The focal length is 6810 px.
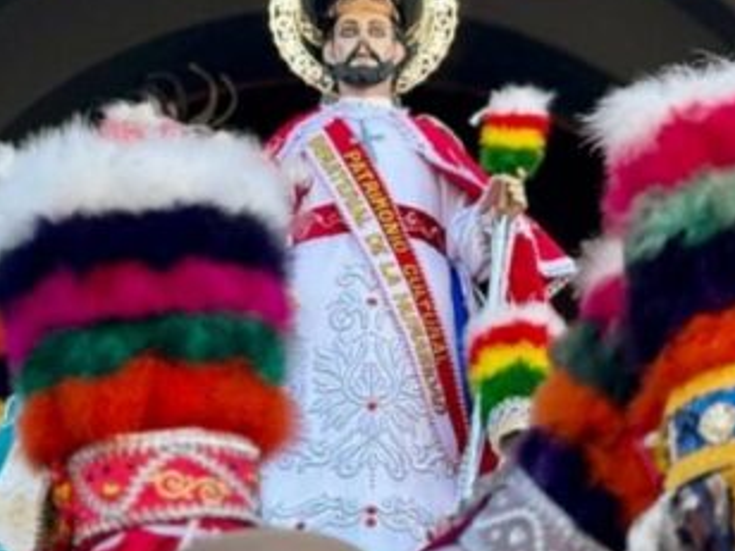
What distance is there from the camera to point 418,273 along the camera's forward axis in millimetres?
13078

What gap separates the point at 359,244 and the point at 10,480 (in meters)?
2.22

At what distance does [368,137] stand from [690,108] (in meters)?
4.93

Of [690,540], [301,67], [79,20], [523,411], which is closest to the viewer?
[690,540]

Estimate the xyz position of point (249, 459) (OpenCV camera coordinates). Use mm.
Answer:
(-158, 246, 9129)

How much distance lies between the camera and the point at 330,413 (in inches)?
501

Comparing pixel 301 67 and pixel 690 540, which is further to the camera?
pixel 301 67

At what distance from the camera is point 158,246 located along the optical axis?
9289 millimetres

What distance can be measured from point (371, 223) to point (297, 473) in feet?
2.15

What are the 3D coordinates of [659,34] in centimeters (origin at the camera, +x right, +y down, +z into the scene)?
(76, -63, 1772)

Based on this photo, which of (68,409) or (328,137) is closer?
(68,409)

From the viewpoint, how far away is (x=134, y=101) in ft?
58.1

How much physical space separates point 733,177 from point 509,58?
31.6ft

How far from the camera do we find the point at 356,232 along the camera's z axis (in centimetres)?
1310

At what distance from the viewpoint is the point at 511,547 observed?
850 centimetres

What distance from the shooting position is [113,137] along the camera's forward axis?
9996 mm

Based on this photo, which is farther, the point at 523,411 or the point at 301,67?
the point at 301,67

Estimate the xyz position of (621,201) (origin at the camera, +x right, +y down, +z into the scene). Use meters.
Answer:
(0.32, -0.09, 8.51)

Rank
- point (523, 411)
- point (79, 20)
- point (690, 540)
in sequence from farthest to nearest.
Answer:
point (79, 20), point (523, 411), point (690, 540)

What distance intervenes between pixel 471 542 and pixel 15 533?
2.21 m

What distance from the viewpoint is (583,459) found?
8492 millimetres

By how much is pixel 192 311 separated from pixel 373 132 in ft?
13.8

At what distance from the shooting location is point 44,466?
30.3 feet
